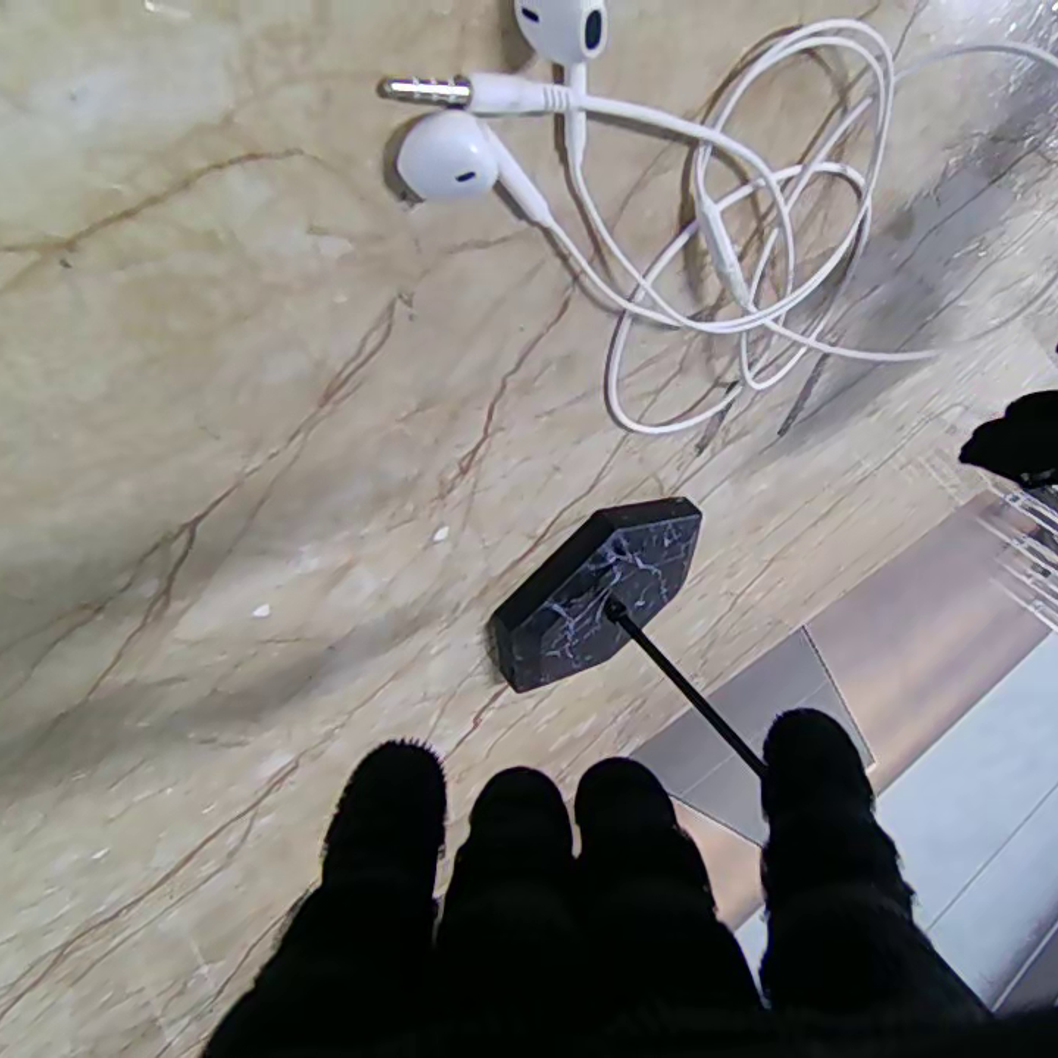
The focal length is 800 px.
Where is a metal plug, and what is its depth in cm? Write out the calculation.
Pixel: (420, 91)
Endpoints: (376, 92), (472, 92)
Apparent size = 472 - 376 = 96 px
Actual size ≈ 1.7 cm
Depth = focal length · actual size / apparent size = 800 · 1.7 / 96 = 14.2 cm
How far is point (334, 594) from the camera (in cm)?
21.3
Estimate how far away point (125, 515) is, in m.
0.15
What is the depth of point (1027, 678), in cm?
72.8
